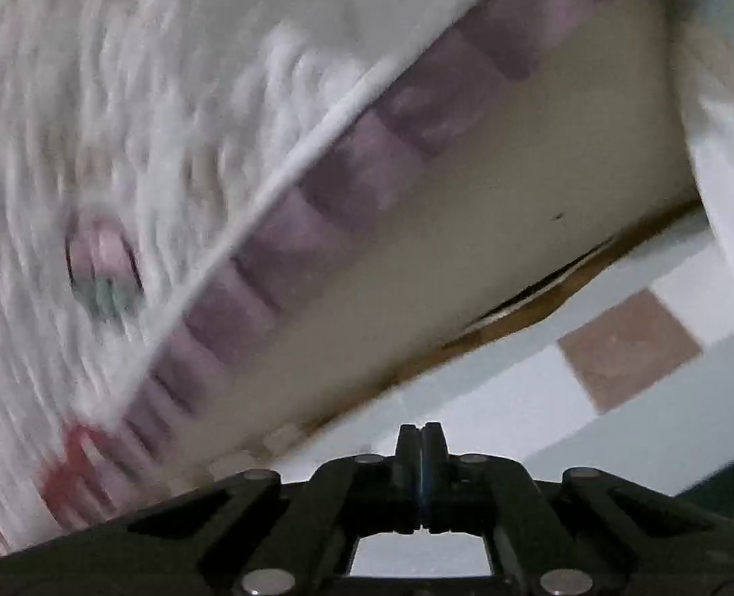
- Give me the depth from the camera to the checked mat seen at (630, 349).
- 26.3 centimeters
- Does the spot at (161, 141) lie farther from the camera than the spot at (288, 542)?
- Yes
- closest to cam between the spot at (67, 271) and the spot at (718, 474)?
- The spot at (718, 474)
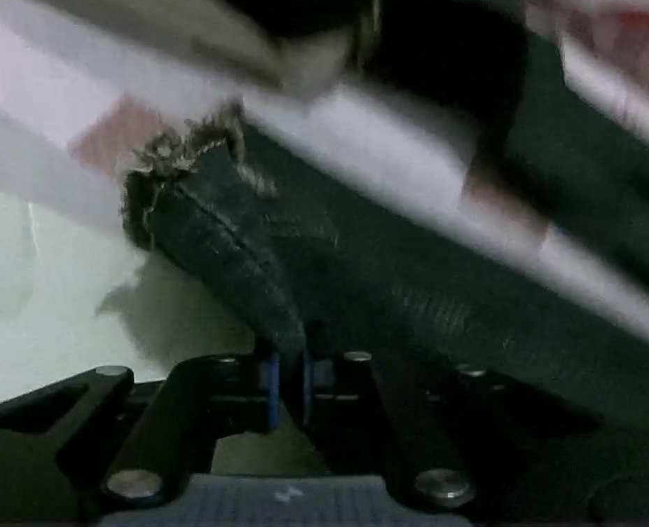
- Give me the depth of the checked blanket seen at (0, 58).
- 24.5 centimeters
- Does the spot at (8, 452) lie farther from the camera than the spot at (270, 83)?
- No
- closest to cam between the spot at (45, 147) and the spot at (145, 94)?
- The spot at (45, 147)
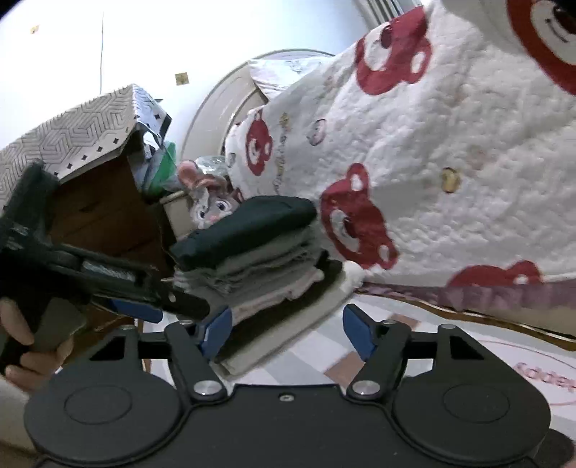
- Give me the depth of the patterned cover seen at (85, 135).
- 53.9 centimeters
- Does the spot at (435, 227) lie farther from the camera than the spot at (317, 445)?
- Yes
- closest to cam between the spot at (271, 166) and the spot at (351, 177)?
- The spot at (351, 177)
